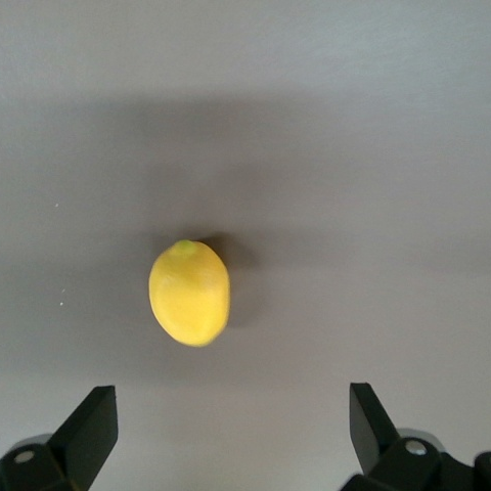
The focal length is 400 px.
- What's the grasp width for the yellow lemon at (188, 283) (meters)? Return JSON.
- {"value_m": 0.063}
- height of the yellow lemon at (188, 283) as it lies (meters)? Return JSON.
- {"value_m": 0.050}
